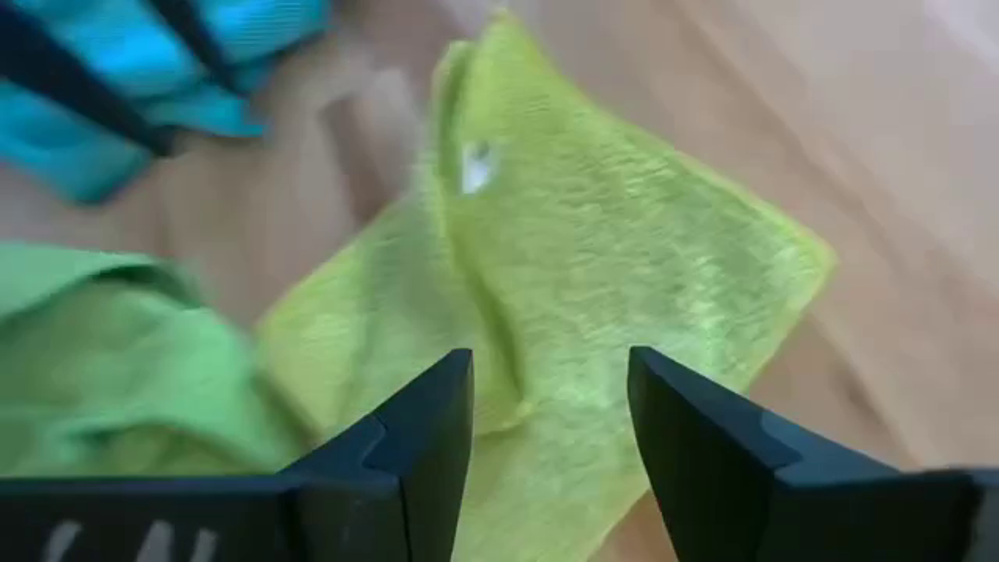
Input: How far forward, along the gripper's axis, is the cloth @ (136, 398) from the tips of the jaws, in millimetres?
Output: Still 59 millimetres.
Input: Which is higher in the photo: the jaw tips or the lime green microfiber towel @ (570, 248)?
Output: The lime green microfiber towel @ (570, 248) is higher in the photo.
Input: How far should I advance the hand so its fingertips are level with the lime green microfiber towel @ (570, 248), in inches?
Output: 2.8 inches in the pointing direction.
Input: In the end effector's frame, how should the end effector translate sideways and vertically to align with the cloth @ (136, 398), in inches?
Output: Move the gripper 5.7 inches to the left and 1.9 inches down.
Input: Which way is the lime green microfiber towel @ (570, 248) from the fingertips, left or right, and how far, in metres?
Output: Looks like 0.010 metres to the right.
